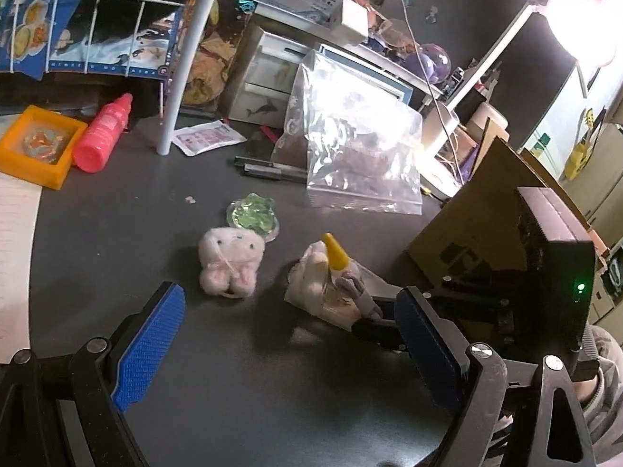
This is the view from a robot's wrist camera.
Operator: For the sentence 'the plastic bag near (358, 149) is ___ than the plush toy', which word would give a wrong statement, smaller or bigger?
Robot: smaller
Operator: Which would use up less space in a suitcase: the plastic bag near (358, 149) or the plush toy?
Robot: the plush toy
